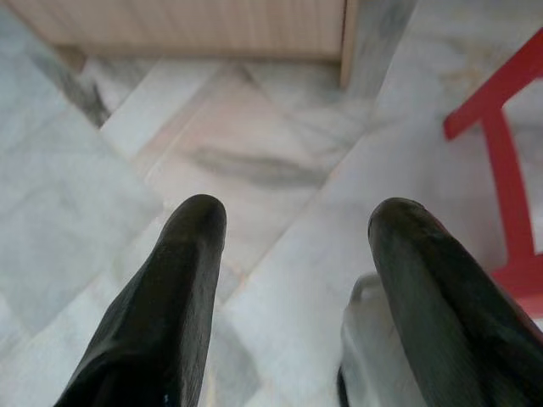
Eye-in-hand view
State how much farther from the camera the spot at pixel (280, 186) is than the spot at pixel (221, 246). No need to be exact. Approx. 50 cm.
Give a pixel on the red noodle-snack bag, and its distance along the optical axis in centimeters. No red noodle-snack bag in this image.
